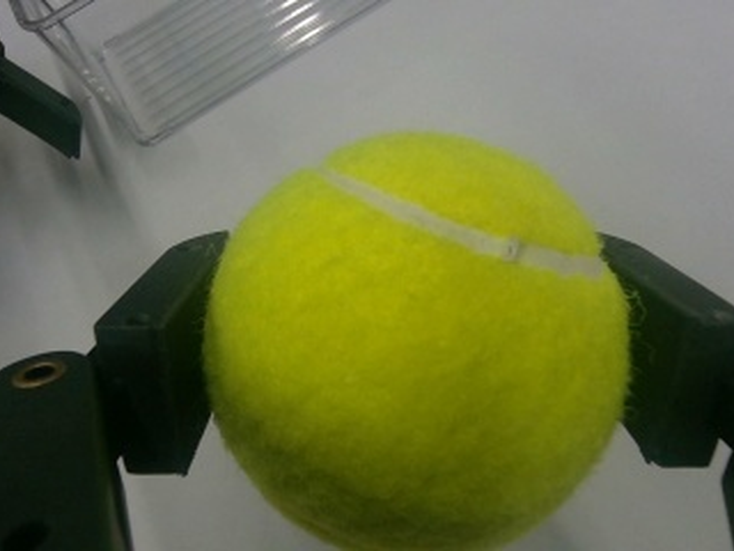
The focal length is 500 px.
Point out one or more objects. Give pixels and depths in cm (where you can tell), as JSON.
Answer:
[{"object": "clear plastic tray", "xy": [186, 58]}, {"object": "yellow-green tennis ball", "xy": [416, 345], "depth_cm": 6.3}]

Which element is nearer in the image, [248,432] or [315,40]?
[248,432]

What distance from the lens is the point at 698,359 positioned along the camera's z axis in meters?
0.071

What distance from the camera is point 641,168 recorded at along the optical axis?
0.190 meters

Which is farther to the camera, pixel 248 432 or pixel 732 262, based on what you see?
pixel 732 262

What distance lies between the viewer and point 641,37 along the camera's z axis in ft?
0.708

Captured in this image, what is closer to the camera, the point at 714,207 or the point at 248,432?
the point at 248,432

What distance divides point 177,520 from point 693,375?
163 mm

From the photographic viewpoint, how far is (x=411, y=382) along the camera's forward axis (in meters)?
0.062

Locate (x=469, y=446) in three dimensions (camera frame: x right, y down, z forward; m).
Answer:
(0.013, 0.021, 0.063)

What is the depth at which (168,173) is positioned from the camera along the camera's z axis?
0.786 feet

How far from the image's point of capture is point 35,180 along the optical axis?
0.257 m

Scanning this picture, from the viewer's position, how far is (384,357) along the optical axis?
0.063m

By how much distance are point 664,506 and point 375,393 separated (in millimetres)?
128

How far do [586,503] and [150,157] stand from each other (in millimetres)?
236

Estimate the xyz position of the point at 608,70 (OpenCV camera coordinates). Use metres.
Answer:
(0.104, -0.088, 0.213)

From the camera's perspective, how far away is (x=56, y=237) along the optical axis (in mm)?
237

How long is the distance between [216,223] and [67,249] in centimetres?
7.6
